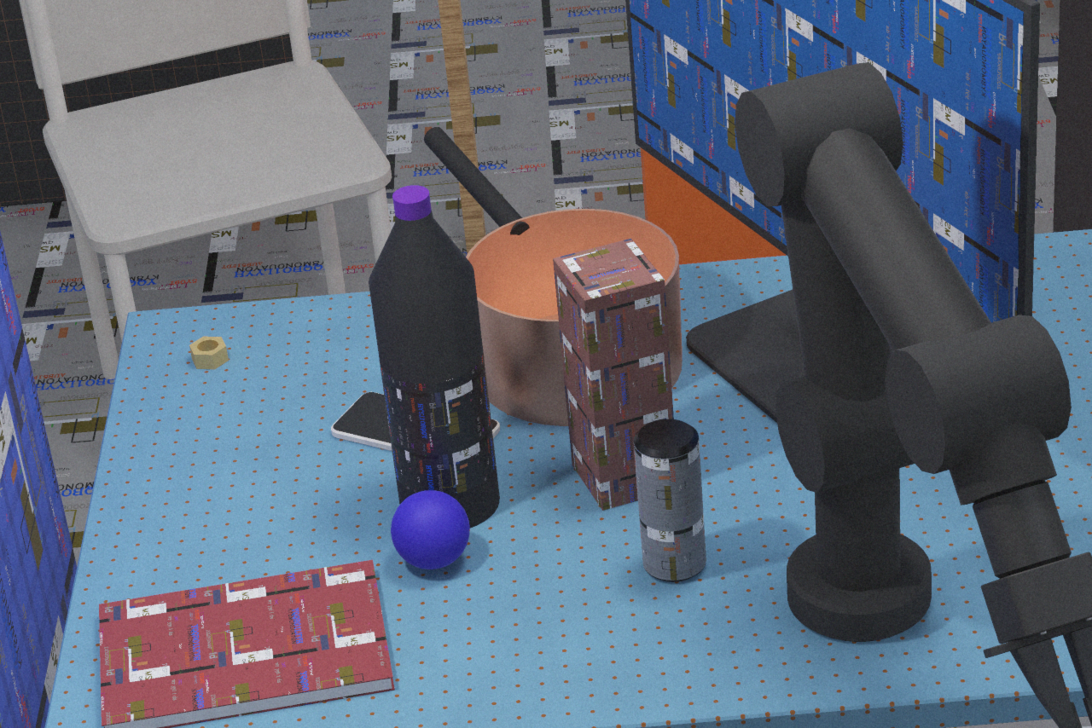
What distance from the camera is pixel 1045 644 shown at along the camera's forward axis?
1.742 m

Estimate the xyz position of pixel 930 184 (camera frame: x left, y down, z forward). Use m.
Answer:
(-0.315, -0.147, 2.107)

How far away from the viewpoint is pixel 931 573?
6.796 feet

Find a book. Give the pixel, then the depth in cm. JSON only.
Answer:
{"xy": [243, 648], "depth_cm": 209.0}

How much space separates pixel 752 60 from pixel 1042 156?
2.251m

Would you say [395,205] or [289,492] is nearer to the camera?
[395,205]

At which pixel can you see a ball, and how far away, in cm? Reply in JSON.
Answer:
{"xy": [430, 529], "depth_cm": 213.8}

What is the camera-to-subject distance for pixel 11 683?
242.0cm

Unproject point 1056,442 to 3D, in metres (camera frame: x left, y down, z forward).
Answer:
(-0.448, 0.069, 2.259)

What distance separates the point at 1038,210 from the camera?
4295 mm

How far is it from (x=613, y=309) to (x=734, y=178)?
1.091ft

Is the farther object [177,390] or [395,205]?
[177,390]

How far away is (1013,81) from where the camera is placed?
195.3 centimetres

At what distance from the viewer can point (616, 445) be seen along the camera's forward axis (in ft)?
7.214

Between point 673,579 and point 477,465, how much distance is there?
20.0 cm

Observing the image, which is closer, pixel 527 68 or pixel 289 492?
pixel 289 492

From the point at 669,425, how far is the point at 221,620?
40.3cm

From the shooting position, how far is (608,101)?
187.19 inches

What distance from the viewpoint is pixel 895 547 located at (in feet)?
6.718
